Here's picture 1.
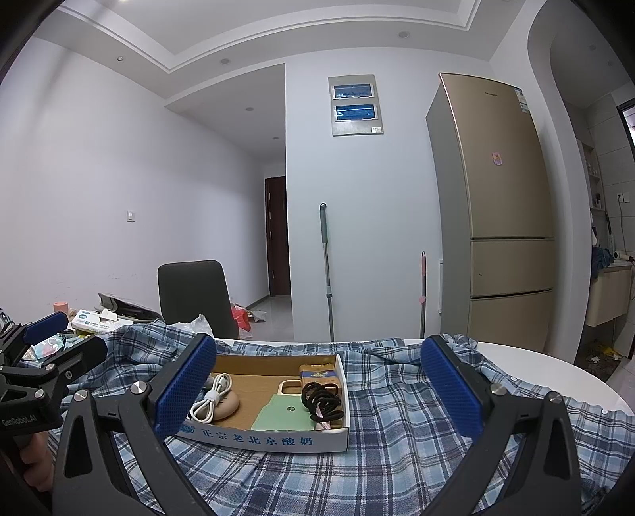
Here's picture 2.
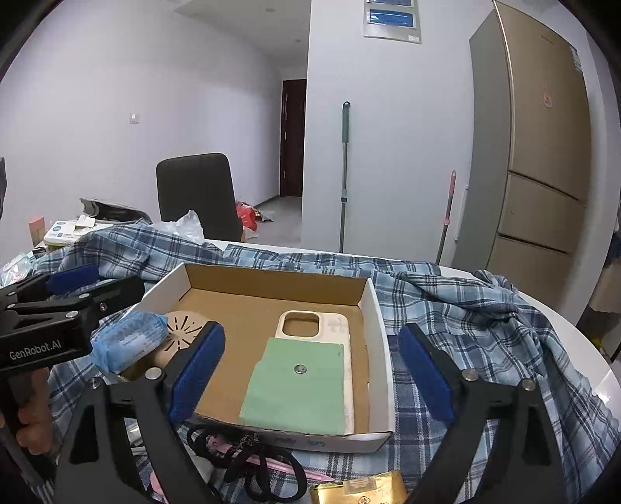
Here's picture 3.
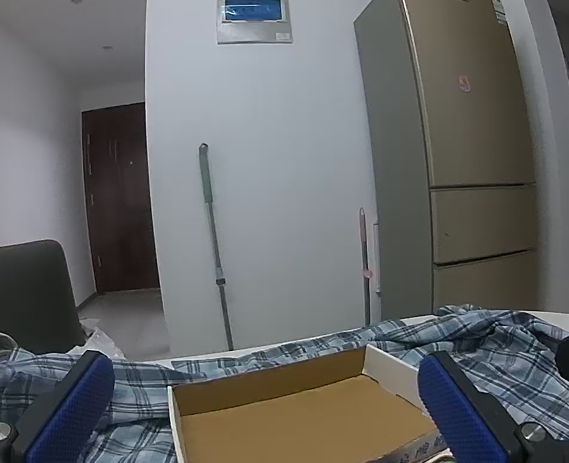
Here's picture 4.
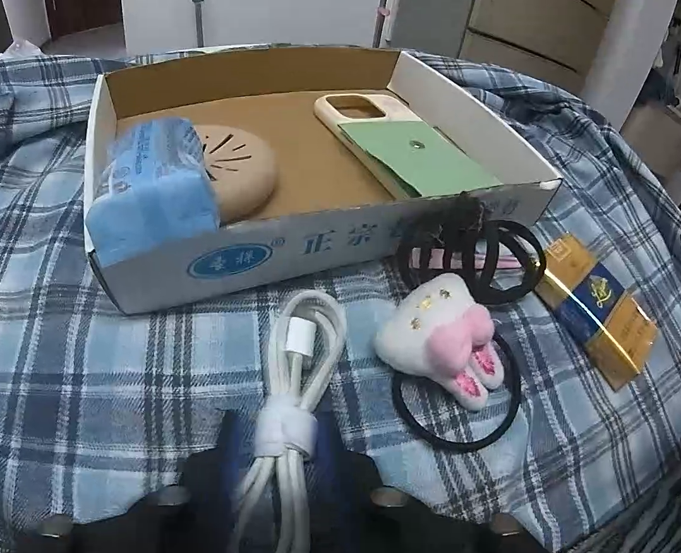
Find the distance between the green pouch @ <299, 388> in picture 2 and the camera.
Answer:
The green pouch @ <299, 388> in picture 2 sits about 0.16 metres away.
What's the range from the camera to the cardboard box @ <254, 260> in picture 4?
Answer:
0.14 metres, roughly.
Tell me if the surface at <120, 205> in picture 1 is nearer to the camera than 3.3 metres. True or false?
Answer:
True
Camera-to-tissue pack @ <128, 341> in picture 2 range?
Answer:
Roughly 0.14 metres from the viewpoint.
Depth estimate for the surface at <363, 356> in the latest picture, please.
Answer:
Maybe 0.15 metres.
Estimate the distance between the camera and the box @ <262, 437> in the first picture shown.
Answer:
That's 0.20 metres.
